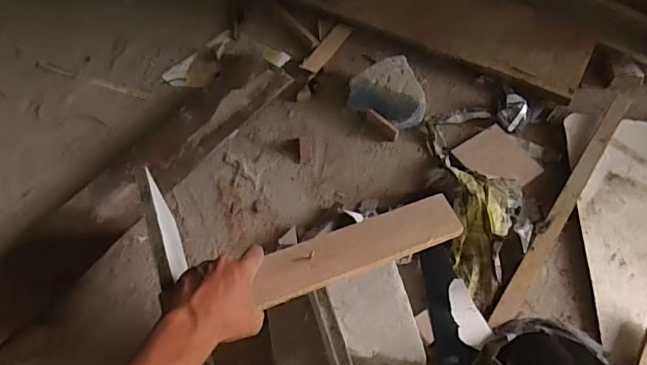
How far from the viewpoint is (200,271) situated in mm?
497

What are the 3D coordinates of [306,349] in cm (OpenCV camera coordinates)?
(-2.3, 23.2, 67.3)

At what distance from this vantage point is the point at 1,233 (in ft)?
2.68

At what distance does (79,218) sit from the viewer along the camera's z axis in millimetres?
767

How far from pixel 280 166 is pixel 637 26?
2.552 ft

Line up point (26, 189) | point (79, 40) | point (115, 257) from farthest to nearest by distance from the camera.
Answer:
point (79, 40) → point (26, 189) → point (115, 257)

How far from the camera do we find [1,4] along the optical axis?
3.591ft

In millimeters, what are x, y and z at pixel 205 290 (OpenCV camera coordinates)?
(-115, 105, 471)

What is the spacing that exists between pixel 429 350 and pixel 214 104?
1.860 feet

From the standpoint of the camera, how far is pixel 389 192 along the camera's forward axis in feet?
2.81

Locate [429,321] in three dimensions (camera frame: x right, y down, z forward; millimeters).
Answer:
(154, 201, 703)

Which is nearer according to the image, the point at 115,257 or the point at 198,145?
the point at 115,257

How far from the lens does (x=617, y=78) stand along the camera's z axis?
3.189 feet

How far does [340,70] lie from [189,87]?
1.008ft

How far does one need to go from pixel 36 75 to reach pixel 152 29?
25.7 centimetres

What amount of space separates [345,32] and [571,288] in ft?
2.21

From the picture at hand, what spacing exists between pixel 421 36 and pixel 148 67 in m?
0.58

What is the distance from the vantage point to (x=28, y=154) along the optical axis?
0.90 m

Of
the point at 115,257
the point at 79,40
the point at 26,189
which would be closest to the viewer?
the point at 115,257

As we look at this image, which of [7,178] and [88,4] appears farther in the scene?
[88,4]

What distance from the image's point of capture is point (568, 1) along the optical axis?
1023mm

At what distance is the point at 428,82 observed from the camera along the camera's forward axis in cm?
99.0

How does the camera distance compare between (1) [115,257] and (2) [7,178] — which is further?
(2) [7,178]
